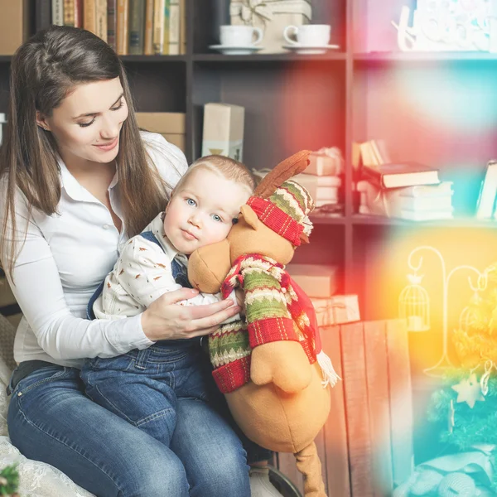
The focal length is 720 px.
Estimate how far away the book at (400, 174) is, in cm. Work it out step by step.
Endpoints: (362, 177), (438, 171)
True size ≈ 22.7 cm
Size in pixels = √((438 - 362)² + (177 - 171)²) = 76 px
Depth = focal length × true size / size in pixels = 720 × 22.7 / 76 = 215.1 cm
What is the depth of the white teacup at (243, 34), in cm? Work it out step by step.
Endpoints: (219, 36), (262, 36)
True size ≈ 13.3 cm
Size in pixels = 262 - 219 = 43 px
Depth = focal length × true size / size in pixels = 720 × 13.3 / 43 = 222.7 cm
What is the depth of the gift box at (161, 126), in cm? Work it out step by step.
Endpoints: (137, 124), (185, 124)
True size ≈ 14.9 cm
Size in pixels = 185 - 137 = 48 px
Depth = focal length × true size / size in pixels = 720 × 14.9 / 48 = 223.5 cm
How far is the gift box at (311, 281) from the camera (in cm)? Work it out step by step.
Endpoints: (286, 269), (335, 269)
True size ≈ 15.4 cm
Size in pixels = 335 - 286 = 49 px
Depth = focal length × true size / size in pixels = 720 × 15.4 / 49 = 226.3 cm
